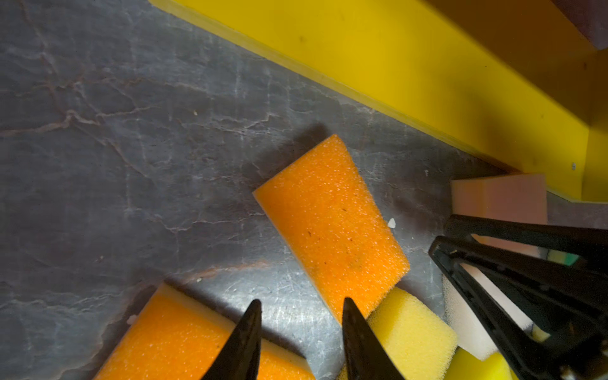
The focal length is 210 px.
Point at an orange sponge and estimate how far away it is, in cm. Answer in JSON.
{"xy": [317, 203], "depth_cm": 14.1}
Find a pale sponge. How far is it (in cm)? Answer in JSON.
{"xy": [416, 339], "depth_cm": 16.4}
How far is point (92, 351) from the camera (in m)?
0.116
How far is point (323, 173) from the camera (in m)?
0.142
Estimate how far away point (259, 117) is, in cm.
14.8
